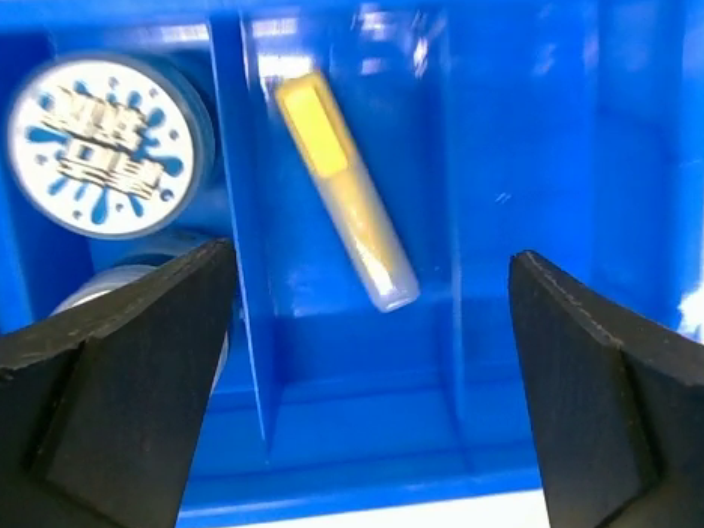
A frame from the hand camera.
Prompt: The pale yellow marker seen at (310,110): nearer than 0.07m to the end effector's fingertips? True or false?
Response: false

